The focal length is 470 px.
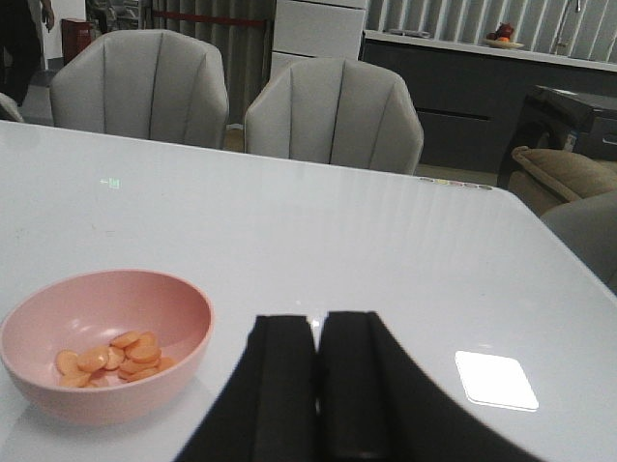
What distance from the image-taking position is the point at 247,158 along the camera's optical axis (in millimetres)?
897

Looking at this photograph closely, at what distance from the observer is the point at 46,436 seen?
0.309 m

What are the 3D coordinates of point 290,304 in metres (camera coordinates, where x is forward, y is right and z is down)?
(0.478, -0.018, 0.074)

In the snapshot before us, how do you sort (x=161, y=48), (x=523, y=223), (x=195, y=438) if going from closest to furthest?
(x=195, y=438) → (x=523, y=223) → (x=161, y=48)

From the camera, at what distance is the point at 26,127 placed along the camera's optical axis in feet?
2.970

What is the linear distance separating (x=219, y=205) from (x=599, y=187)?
109.0cm

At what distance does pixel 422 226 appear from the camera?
70.1 centimetres

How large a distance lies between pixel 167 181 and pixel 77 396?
1.680 ft

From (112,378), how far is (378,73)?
1147 millimetres

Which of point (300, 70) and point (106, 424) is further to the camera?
point (300, 70)

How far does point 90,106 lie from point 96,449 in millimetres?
1190

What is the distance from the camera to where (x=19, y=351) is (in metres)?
0.316

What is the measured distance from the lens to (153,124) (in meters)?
1.371

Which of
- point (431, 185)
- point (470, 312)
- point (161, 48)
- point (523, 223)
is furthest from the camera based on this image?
point (161, 48)

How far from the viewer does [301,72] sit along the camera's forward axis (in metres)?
1.293

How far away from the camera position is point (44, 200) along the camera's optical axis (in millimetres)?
625

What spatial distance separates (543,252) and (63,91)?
3.904 feet

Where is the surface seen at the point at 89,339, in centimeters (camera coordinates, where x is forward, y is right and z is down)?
(36.7, -16.7, 8.3)

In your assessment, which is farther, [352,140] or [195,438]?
[352,140]

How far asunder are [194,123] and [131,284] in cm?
99.2

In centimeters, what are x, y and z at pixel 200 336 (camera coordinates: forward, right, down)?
(35.9, -8.1, 7.9)

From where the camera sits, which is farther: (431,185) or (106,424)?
(431,185)

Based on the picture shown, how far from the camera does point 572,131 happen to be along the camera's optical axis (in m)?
1.657
